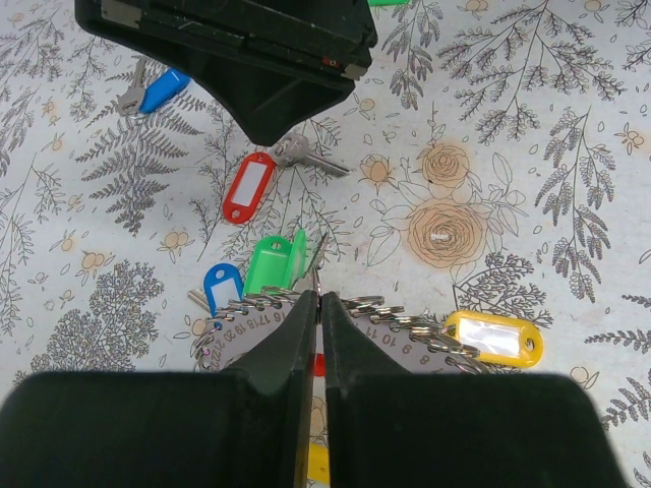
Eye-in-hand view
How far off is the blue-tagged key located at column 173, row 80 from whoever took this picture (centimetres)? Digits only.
28.4
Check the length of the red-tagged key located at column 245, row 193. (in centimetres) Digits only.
4.9
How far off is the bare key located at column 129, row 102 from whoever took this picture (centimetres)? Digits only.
28.9
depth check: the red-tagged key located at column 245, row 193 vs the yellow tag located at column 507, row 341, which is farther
red-tagged key
